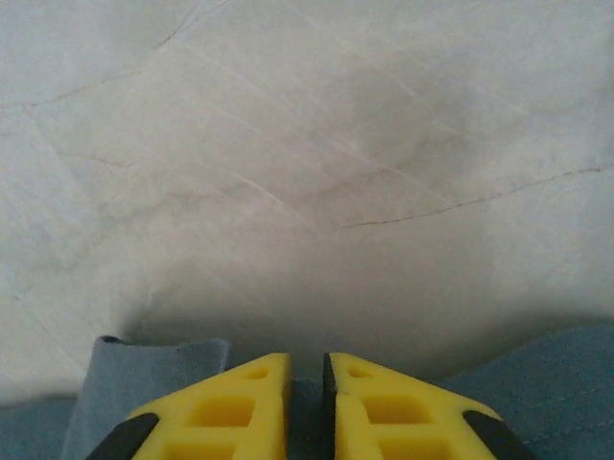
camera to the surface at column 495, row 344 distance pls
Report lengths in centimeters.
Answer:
around 10.5cm
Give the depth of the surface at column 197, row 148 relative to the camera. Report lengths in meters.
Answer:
around 0.109m
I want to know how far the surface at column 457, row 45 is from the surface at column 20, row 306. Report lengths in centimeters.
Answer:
around 17.5cm
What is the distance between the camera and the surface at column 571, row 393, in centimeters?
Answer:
around 8.7cm
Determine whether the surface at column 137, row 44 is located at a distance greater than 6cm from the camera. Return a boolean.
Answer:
true
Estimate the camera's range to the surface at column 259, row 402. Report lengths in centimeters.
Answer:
around 6.8cm
